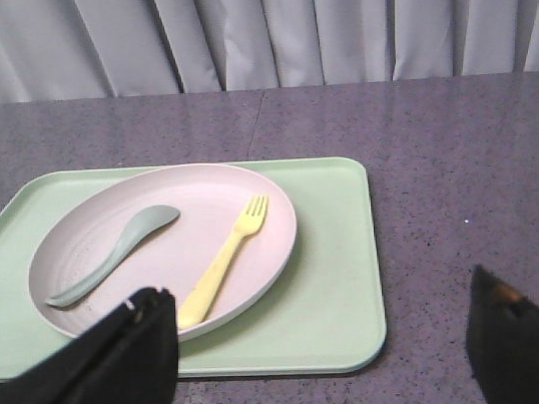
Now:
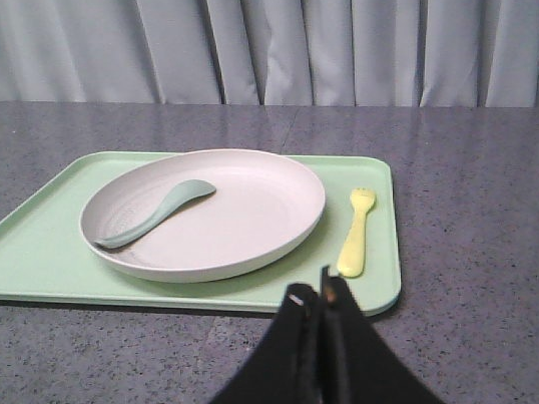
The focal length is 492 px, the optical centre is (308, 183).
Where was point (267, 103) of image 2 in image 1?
[230, 88]
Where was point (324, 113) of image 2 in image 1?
[291, 97]
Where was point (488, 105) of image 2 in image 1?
[464, 74]
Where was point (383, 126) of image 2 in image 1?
[355, 110]
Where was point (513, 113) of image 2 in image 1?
[491, 82]
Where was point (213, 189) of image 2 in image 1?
[177, 214]
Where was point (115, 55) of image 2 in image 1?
[55, 49]
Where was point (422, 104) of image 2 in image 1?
[395, 78]
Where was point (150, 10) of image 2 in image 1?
out of view
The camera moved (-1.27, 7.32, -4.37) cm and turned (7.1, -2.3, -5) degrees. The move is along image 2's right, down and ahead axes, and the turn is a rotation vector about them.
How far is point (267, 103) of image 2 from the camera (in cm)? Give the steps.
Same point in image 1: (230, 88)
Lens distortion: small
With the camera's turn undone = (230, 88) rotated by (-7.1, 2.3, 5) degrees = (257, 145)
Shift in y = 145 - 103 = 42 px
Pixels from centre = 145 - 183 = -38 px
Depth = (focal length * move down - pixels from centre * move ahead) / shift = (492 * 7.32 - (-38) * (-4.37)) / 42 = (3601.44 - 166.06) / 42 = 3435.38 / 42 = 81.8 cm
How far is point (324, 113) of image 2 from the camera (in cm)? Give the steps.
Same point in image 1: (291, 97)
Lens distortion: small
With the camera's turn undone = (291, 97) rotated by (-7.1, 2.3, 5) degrees = (316, 158)
Shift in y = 158 - 113 = 45 px
Pixels from centre = 158 - 183 = -25 px
Depth = (focal length * move down - pixels from centre * move ahead) / shift = (492 * 7.32 - (-25) * (-4.37)) / 45 = (3601.44 - 109.25) / 45 = 3492.19 / 45 = 77.6 cm
